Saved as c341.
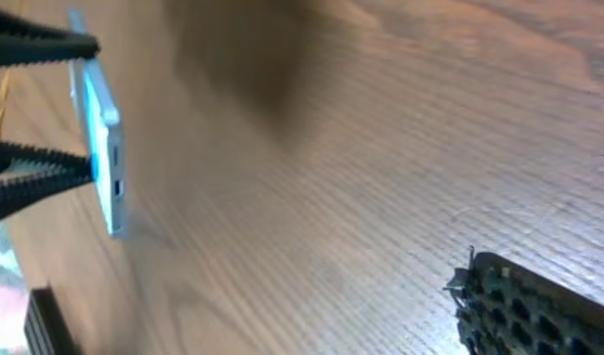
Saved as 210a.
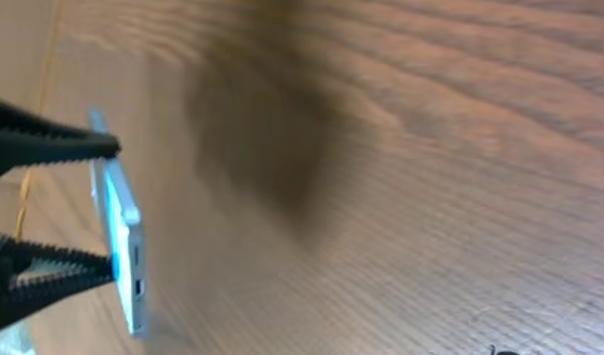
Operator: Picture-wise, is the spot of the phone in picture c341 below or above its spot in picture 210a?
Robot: above
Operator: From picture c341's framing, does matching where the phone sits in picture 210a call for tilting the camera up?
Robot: yes
